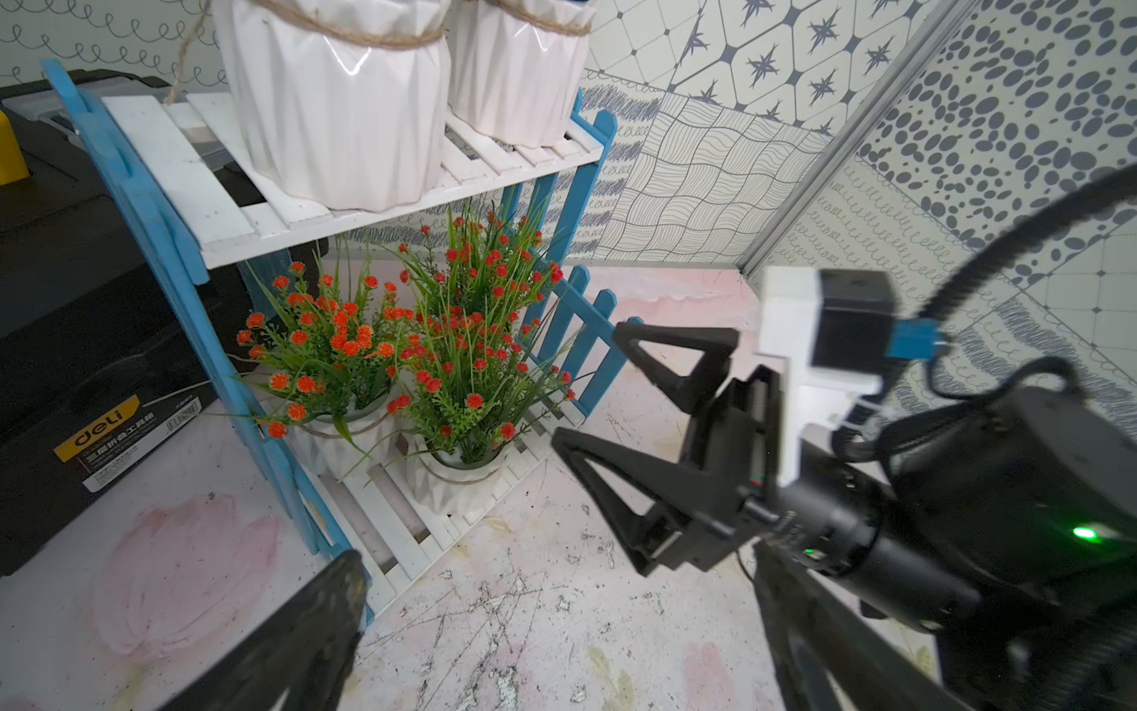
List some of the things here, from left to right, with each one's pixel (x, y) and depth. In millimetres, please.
1. blue and white shelf: [185, 225], 154 mm
2. white ceramic pot: [336, 123], 153 mm
3. white ceramic pot: [443, 489], 335 mm
4. white ceramic pot: [514, 80], 240 mm

